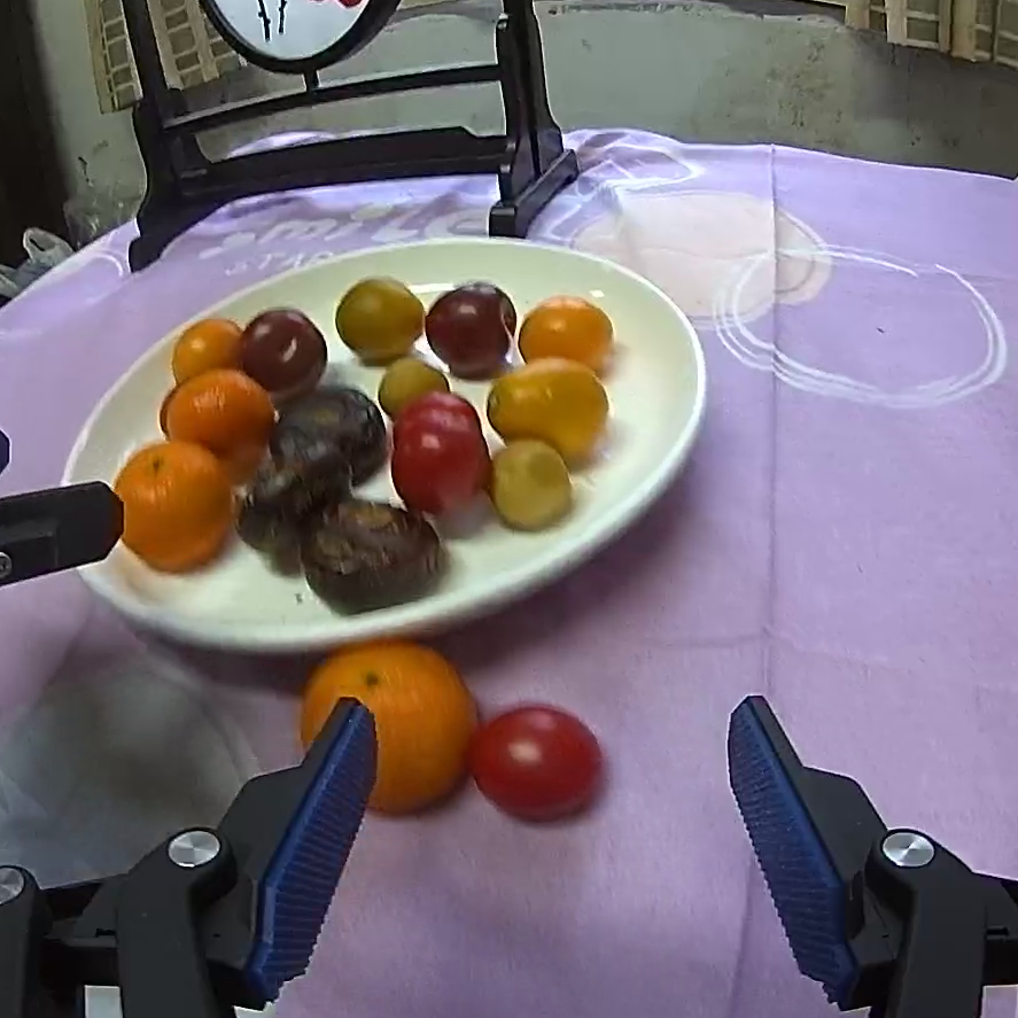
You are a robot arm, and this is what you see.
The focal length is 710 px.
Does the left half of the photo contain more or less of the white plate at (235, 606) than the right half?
more
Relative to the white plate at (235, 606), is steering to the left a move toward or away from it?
toward
